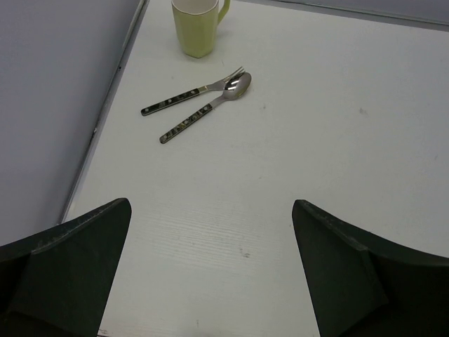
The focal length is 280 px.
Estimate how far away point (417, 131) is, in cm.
50.0
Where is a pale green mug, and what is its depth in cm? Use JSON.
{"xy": [198, 17], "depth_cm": 46.1}
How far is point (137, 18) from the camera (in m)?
0.61
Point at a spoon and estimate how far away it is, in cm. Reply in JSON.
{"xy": [236, 87], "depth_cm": 51.2}
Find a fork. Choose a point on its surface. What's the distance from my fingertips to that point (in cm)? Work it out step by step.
Where the fingertips would meet: at (211, 204), depth ≈ 14.9 cm
Fork: at (219, 86), depth ≈ 53.0 cm
Forward = object depth - fingertip depth = 53.0 - 14.9 = 38.1 cm
Right of the fingertips ≈ 0.1 cm
Down from the fingertips ≈ -18.5 cm
Straight-line distance = sqrt(forward^2 + right^2 + down^2) = sqrt(38.1^2 + 0.1^2 + (-18.5)^2) = 42.4 cm
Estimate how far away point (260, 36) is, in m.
0.59
